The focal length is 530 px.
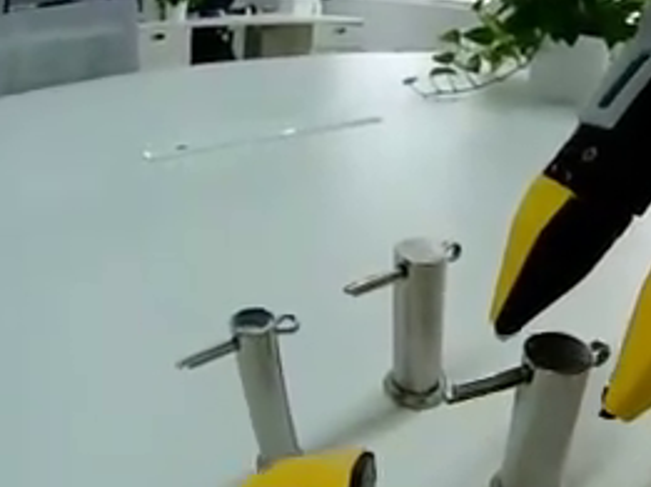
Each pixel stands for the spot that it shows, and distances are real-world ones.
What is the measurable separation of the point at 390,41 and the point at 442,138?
347.3 cm

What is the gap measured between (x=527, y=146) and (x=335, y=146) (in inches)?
8.68

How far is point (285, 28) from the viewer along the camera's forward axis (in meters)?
3.507

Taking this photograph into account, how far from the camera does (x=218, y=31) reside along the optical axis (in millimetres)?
3618

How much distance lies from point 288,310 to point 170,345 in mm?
64

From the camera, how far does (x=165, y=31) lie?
2.757 meters

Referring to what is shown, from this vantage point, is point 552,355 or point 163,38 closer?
point 552,355

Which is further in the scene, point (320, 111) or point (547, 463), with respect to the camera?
point (320, 111)

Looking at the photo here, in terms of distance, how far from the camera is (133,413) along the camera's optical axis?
0.203 metres

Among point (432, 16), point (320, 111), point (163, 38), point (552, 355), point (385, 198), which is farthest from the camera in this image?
point (432, 16)

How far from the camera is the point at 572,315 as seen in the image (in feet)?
0.838

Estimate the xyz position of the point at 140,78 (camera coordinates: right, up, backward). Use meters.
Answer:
(-0.379, 0.296, -0.948)

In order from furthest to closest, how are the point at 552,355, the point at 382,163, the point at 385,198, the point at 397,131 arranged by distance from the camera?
the point at 397,131 > the point at 382,163 > the point at 385,198 > the point at 552,355

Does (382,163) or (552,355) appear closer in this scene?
(552,355)

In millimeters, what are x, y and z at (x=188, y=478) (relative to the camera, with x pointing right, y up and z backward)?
(-56, -81, -175)

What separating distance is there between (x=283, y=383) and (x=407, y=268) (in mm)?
59

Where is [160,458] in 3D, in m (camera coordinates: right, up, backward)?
(-0.068, -0.077, -0.182)

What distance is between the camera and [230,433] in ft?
0.640

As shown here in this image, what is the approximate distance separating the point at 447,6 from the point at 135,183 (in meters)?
3.271

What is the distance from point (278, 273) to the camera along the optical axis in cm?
30.4

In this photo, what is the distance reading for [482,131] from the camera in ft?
2.019

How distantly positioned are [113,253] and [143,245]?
2.2 cm

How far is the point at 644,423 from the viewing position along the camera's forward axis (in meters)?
0.179
